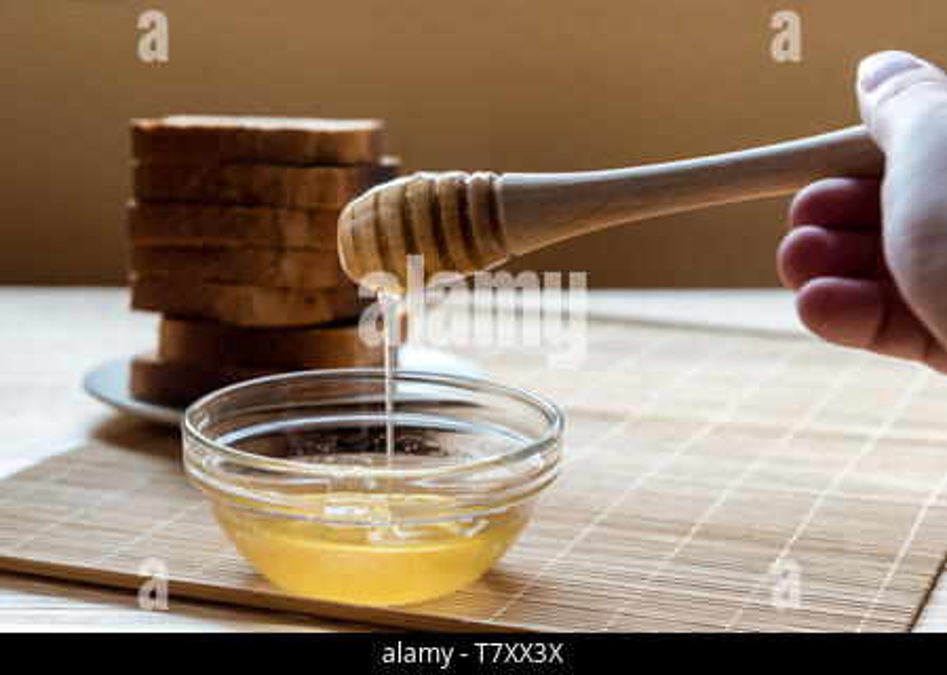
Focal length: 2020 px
Q1. How much more remote from the camera is the slice of toasted bread @ (258,184) than the wooden honey dipper @ (568,203)?
A1. The slice of toasted bread @ (258,184) is farther from the camera than the wooden honey dipper @ (568,203) by 7.2 inches.

Q2. How far off is the honey dipper handle from whoever took this picture?
A2. The camera sees the honey dipper handle at a depth of 21.1 inches.

Q3. Please estimate how far pixel (410,509) lies from the honey dipper handle @ (671,186).
A3. The 3D distance between pixel (410,509) and the honey dipper handle @ (671,186) comes to 4.3 inches.

Q4. What's the depth to the glass bowl?
A4. Looking through the camera, the glass bowl is about 20.9 inches away.

Q5. Give me the range from the camera to the bowl rim.
A5. Along the camera's viewing axis, the bowl rim is 20.4 inches out.

Q6. checking depth order, pixel (195,302) or pixel (410,509) nearer the camera?
A6. Measured from the camera, the closer of pixel (195,302) and pixel (410,509) is pixel (410,509).

Q7. Work out how far the stack of toast is from the camera's viewpoint.
A7. The picture puts the stack of toast at a depth of 28.5 inches.

Q8. Estimate how far from the lens pixel (832,195) is.
A8. The distance from the camera to pixel (832,195) is 23.5 inches.

